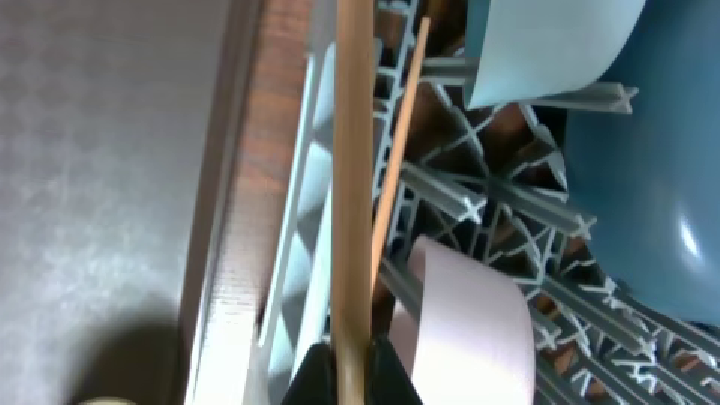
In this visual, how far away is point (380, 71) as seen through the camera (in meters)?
0.249

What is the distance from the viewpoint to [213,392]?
0.283 metres

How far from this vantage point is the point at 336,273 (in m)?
0.087

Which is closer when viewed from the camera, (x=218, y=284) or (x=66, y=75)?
(x=66, y=75)

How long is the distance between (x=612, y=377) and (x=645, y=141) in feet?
0.575

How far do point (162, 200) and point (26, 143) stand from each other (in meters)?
0.069

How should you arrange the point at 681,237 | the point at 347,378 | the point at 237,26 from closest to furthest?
the point at 347,378, the point at 681,237, the point at 237,26

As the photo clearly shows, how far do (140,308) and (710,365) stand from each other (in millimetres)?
387

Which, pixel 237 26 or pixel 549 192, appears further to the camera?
pixel 549 192

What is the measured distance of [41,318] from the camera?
0.250 metres

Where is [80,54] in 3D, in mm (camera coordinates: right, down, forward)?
(-133, -70, 225)

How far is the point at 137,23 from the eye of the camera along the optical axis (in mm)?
227

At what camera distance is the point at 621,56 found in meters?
0.217

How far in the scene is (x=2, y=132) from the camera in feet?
0.739

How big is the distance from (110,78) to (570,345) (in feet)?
1.066

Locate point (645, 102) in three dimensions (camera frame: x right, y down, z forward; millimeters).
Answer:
(118, -41, 206)

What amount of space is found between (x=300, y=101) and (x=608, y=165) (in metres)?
0.149

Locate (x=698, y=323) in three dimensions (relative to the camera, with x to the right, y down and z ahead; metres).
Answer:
(0.180, 0.064, 0.264)

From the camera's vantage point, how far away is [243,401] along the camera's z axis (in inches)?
11.37

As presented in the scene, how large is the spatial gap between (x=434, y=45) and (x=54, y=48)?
18.7 cm

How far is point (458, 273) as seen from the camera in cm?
19.6

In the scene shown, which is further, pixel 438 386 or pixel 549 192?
pixel 549 192

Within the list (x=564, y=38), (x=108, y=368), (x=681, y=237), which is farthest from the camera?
(x=108, y=368)
